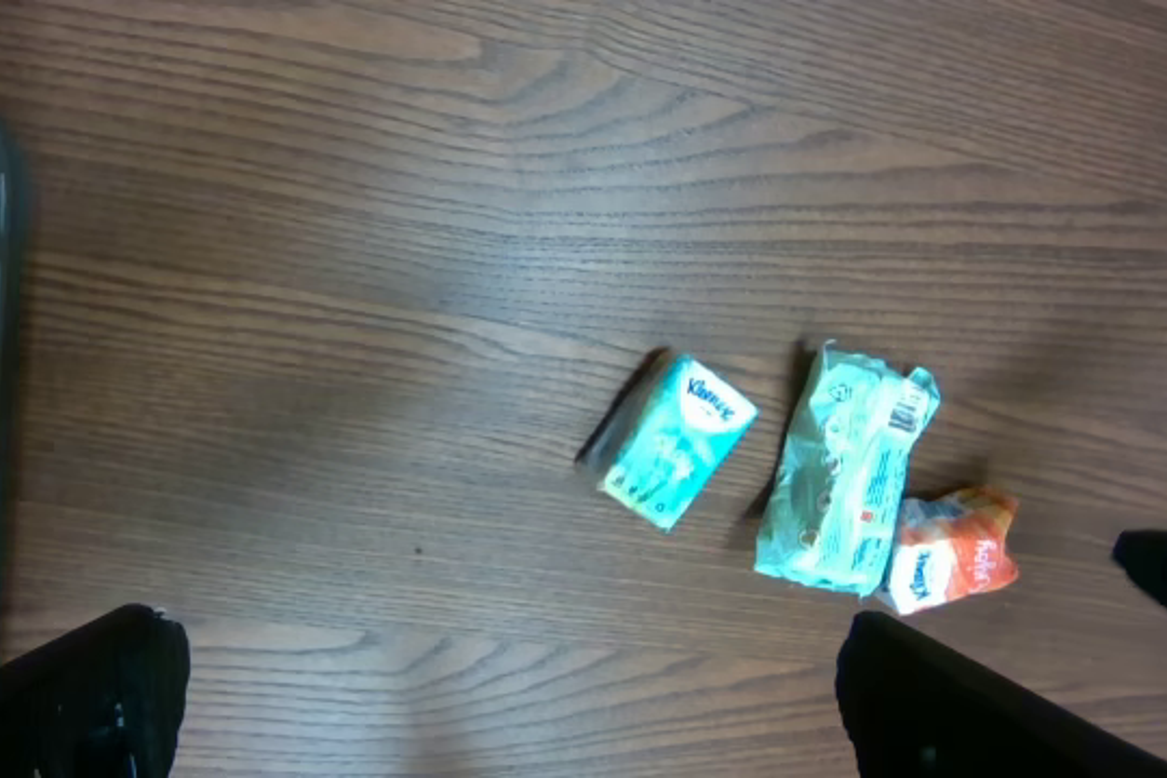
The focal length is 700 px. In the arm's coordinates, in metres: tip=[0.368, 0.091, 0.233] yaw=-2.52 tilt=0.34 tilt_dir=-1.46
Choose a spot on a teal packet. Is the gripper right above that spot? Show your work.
Teal packet: at (865, 409)
Going straight down, the gripper lands at: (417, 378)
Error right in the picture ~ 0.217 m
Error up in the picture ~ -0.014 m
Picture right, in the arm's axes = (cos(yaw), sin(yaw)) = (cos(-2.52), sin(-2.52)) = (-0.813, -0.582)
Picture up, in the arm's axes = (-sin(yaw), cos(yaw)) = (0.582, -0.813)
Move = error right * picture right + error up * picture up = 0.217 * (-0.813, -0.582) + (-0.014) * (0.582, -0.813) = (-0.185, -0.115) m
Target = tip + move = (0.368, 0.091) + (-0.185, -0.115) = (0.183, -0.024) m
Length of the move = sqrt((-0.185)**2 + (-0.115)**2) = 0.218 m
Lined up (within 0.02 m)? 0.218 >= 0.02, so no
